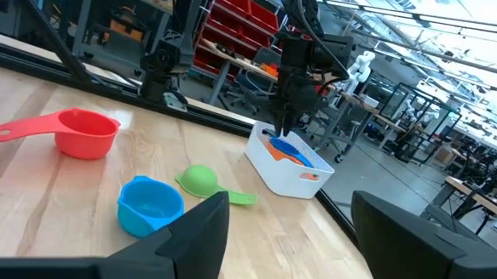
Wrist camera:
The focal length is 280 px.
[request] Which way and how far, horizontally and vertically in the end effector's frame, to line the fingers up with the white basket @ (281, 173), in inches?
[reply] Right 1.0 inches and down 6.5 inches.
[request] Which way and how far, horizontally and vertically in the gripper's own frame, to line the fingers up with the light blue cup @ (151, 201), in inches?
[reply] Left 6.0 inches and down 4.8 inches.
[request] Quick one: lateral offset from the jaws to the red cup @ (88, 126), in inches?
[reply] Left 10.5 inches.
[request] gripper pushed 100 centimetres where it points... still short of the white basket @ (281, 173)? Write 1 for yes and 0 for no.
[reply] 0
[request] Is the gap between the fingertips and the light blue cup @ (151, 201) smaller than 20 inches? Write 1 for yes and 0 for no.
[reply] 1
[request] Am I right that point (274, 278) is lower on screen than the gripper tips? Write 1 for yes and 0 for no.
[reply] 1.
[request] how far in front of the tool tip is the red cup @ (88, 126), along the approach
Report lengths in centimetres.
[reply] About 29.3 centimetres.
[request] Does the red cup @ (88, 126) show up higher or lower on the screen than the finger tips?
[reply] Higher.
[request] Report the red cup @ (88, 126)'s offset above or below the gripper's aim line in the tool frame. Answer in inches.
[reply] Down 1.8 inches.
